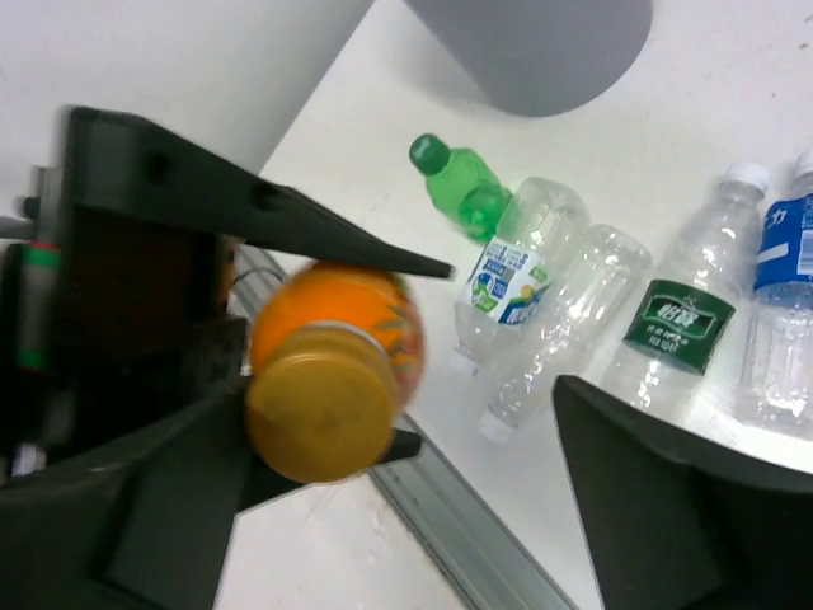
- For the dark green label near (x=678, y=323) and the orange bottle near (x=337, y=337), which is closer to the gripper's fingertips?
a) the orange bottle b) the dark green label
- a
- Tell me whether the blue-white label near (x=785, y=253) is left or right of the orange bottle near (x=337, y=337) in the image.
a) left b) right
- b
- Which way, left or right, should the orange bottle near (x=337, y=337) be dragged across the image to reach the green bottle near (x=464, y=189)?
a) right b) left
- a
